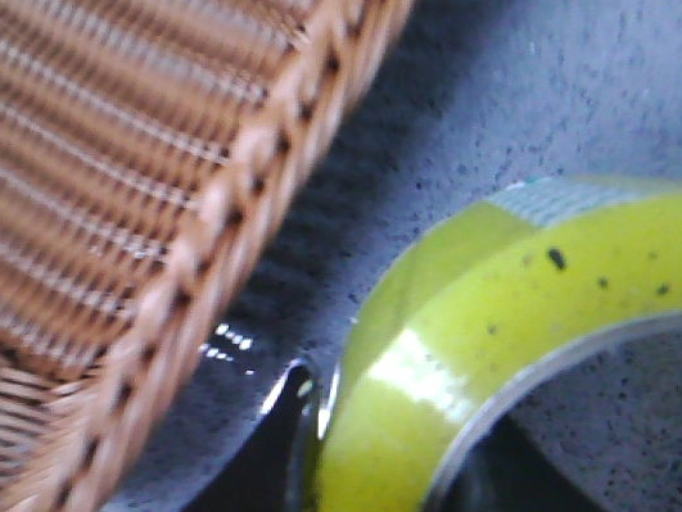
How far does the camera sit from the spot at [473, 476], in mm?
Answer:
About 77 millimetres.
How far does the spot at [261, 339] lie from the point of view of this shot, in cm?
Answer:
About 20.8 centimetres.
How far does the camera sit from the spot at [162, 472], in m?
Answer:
About 0.210 metres.
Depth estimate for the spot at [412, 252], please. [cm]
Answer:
About 12.0 centimetres.
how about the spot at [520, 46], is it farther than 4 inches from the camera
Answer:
Yes.
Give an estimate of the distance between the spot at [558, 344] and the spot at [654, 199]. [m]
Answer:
About 0.022 metres.
